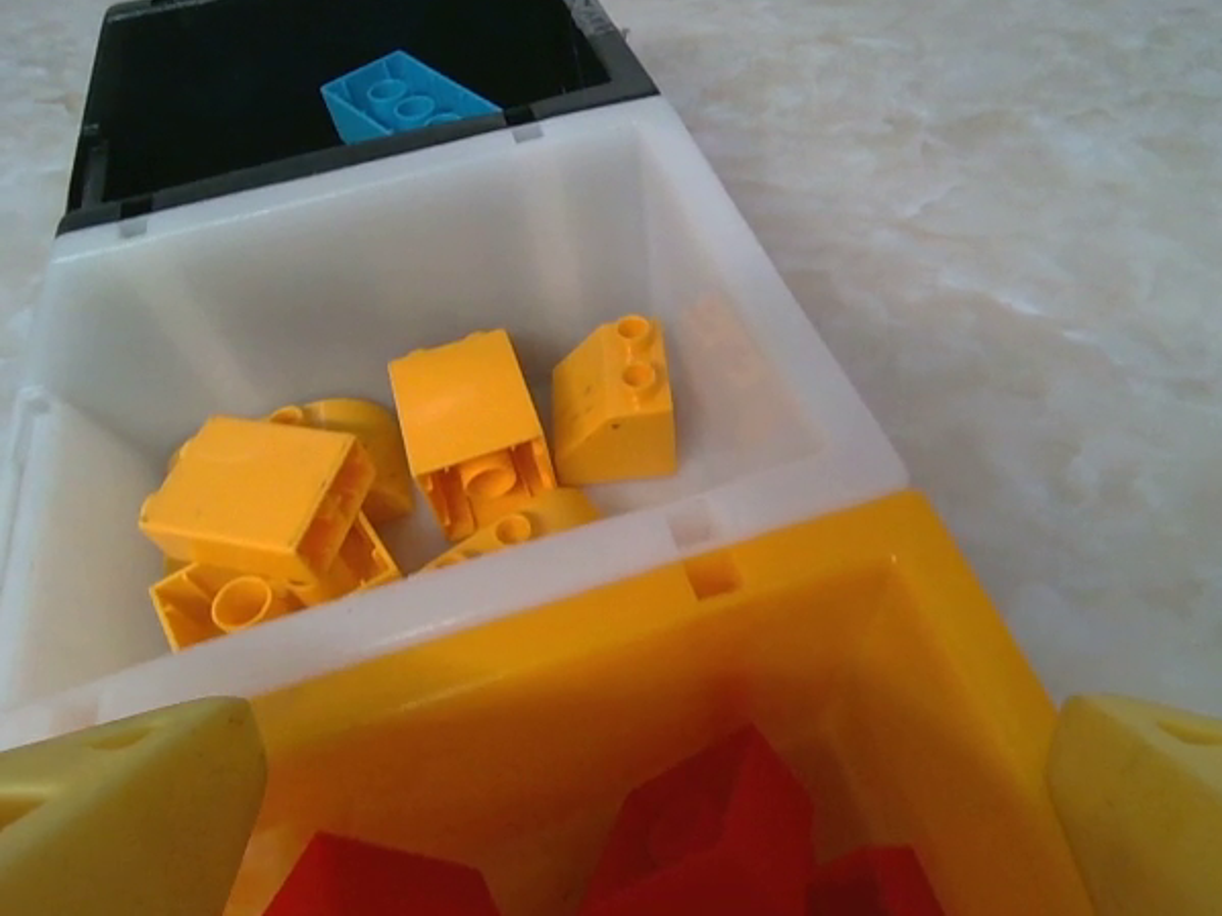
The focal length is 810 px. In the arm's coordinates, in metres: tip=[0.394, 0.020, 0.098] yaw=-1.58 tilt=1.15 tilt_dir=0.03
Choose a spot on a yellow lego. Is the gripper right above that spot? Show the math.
Yellow lego: pixel (615, 417)
Going straight down, the gripper lands at: (678, 838)
Error right in the picture ≈ -0.014 m
Error up in the picture ≈ 0.096 m
Picture right, in the arm's axes = (cos(yaw), sin(yaw)) = (cos(-1.58), sin(-1.58)) = (-0.009, -1.000)
Picture up, in the arm's axes = (-sin(yaw), cos(yaw)) = (1.000, -0.009)
Move = error right × picture right + error up × picture up = -0.014 × (-0.009, -1.000) + 0.096 × (1.000, -0.009) = (0.096, 0.013) m
Goal = tip + move = (0.394, 0.020) + (0.096, 0.013) = (0.490, 0.033) m
Distance to move = √(0.096² + 0.013²) = 0.097 m
Lined up (within 0.02 m)? 0.097 ≥ 0.02, so no
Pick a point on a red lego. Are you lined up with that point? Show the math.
Red lego: pixel (708, 839)
Going straight down, the gripper lands at: (678, 838)
Error right in the picture ≈ 0.005 m
Error up in the picture ≈ -0.001 m
Picture right, in the arm's axes = (cos(yaw), sin(yaw)) = (cos(-1.58), sin(-1.58)) = (-0.009, -1.000)
Picture up, in the arm's axes = (-sin(yaw), cos(yaw)) = (1.000, -0.009)
Move = error right × picture right + error up × picture up = 0.005 × (-0.009, -1.000) + (-0.001) × (1.000, -0.009) = (-0.001, -0.005) m
Goal = tip + move = (0.394, 0.020) + (-0.001, -0.005) = (0.393, 0.015) m
Distance to move = √((-0.001)² + (-0.005)²) = 0.005 m
Lined up (within 0.02 m)? 0.005 < 0.02, so yes
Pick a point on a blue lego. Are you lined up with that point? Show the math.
Blue lego: pixel (396, 94)
Going straight down, the gripper lands at: (678, 838)
Error right in the picture ≈ -0.088 m
Error up in the picture ≈ 0.223 m
Picture right, in the arm's axes = (cos(yaw), sin(yaw)) = (cos(-1.58), sin(-1.58)) = (-0.009, -1.000)
Picture up, in the arm's axes = (-sin(yaw), cos(yaw)) = (1.000, -0.009)
Move = error right × picture right + error up × picture up = -0.088 × (-0.009, -1.000) + 0.223 × (1.000, -0.009) = (0.224, 0.086) m
Goal = tip + move = (0.394, 0.020) + (0.224, 0.086) = (0.618, 0.106) m
Distance to move = √(0.224² + 0.086²) = 0.240 m
Lined up (within 0.02 m)? 0.240 ≥ 0.02, so no
